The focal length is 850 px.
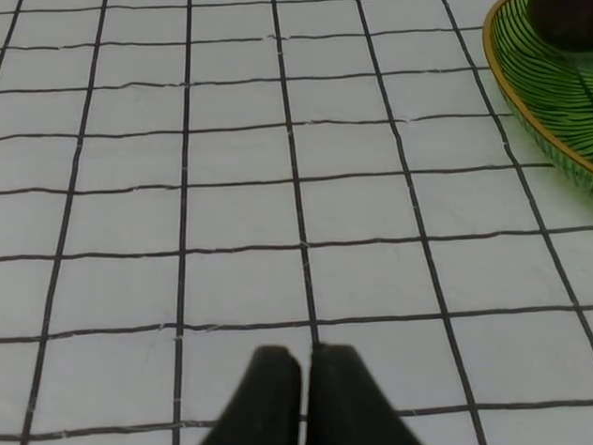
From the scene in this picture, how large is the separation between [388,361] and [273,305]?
0.160 ft

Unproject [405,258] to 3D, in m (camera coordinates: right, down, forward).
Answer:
(0.044, 0.014, 0.340)

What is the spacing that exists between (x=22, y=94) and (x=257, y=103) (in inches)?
4.63

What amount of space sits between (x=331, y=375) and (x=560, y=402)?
0.21 metres

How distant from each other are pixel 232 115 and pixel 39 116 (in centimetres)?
9.3

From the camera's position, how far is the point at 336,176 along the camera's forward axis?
37.6 centimetres

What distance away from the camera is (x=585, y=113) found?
40.3 cm

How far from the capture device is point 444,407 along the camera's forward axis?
0.29 metres

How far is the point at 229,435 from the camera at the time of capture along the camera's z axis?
8.9 cm

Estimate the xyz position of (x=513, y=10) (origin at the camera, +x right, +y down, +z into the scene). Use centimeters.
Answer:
(10.5, -10.2, 40.9)

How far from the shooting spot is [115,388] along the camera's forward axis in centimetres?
29.4

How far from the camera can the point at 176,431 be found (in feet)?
0.93

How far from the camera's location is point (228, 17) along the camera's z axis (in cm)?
47.4

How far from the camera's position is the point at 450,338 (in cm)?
31.1

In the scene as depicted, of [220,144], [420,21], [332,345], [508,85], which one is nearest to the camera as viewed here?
[332,345]

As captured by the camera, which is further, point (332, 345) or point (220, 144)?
point (220, 144)
